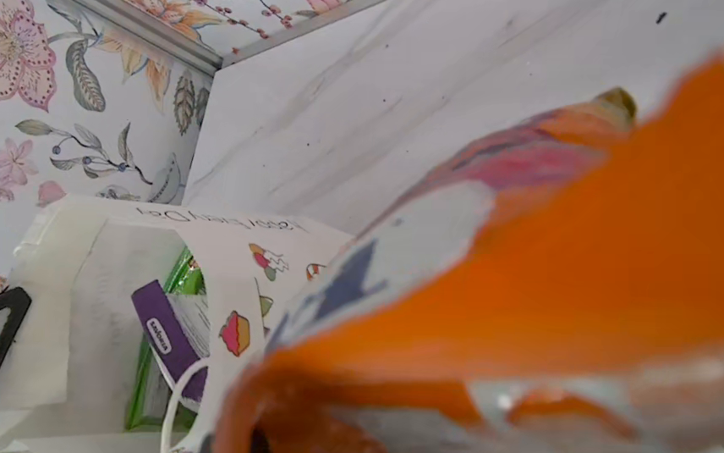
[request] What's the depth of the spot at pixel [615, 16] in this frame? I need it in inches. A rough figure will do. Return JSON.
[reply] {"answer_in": 18}
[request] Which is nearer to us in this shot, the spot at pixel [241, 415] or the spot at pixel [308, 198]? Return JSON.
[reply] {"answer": "spot at pixel [241, 415]"}
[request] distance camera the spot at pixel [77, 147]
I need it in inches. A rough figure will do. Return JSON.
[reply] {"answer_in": 30}
